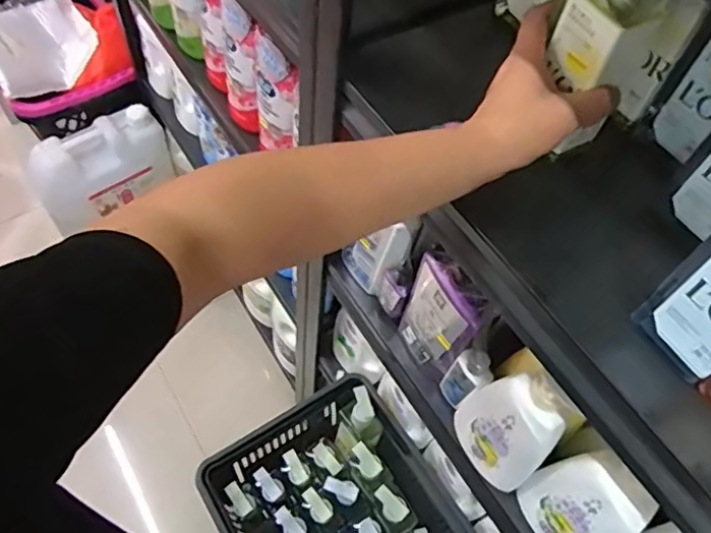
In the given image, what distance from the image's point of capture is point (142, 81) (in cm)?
156.0

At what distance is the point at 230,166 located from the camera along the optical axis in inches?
16.06

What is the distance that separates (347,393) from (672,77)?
69.4 centimetres

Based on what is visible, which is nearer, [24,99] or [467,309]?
[467,309]

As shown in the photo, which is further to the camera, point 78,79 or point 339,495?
point 78,79

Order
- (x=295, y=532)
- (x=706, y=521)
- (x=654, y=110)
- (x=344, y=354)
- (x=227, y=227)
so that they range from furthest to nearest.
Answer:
(x=344, y=354), (x=295, y=532), (x=654, y=110), (x=706, y=521), (x=227, y=227)

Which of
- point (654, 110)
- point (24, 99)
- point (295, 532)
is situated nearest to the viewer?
point (654, 110)

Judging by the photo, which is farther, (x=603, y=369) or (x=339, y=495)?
(x=339, y=495)

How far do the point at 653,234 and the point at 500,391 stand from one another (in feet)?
0.725

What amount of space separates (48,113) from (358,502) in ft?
4.422

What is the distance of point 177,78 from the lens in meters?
1.409

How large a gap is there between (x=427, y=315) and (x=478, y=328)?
0.082 m

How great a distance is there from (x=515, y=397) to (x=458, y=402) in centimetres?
15.4

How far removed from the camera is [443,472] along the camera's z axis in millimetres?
968

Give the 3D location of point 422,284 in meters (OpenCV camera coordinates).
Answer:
(0.082, 0.022, 0.724)

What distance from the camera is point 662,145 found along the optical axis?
554mm

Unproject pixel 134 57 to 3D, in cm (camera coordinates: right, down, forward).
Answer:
(-59.0, -55.8, 155.9)

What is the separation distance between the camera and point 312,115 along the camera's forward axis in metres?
0.645

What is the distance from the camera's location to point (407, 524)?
3.141 feet

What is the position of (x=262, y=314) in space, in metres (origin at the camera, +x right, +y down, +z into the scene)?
(-0.248, 0.129, 1.567)

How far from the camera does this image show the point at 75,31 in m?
1.696

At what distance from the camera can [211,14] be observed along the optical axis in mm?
925

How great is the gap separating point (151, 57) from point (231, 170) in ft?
4.166
